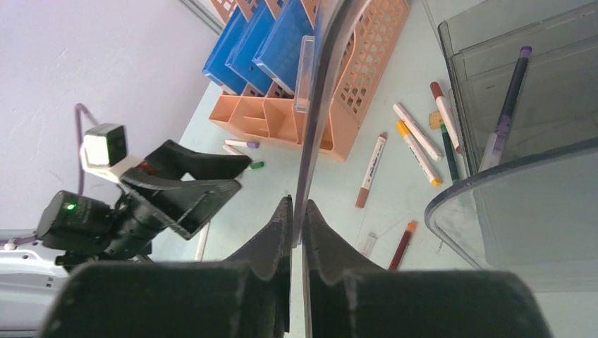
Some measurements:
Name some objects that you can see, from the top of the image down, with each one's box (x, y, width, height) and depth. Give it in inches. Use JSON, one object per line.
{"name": "orange desk organizer", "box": [209, 0, 201, 161], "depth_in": 23.1}
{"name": "blue box", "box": [253, 0, 60, 94], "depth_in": 20.1}
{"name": "blue box", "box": [225, 1, 49, 93], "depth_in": 21.4}
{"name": "blue box", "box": [202, 8, 46, 87], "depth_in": 23.6}
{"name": "white marker", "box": [430, 82, 31, 72], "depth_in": 16.7}
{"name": "white marker", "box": [393, 103, 51, 58], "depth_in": 16.7}
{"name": "small wooden block", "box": [429, 111, 15, 19], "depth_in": 17.1}
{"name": "yellow marker", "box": [396, 120, 46, 67], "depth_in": 16.0}
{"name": "white marker", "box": [355, 132, 32, 76], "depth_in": 18.2}
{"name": "red marker", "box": [388, 222, 29, 48], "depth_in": 15.6}

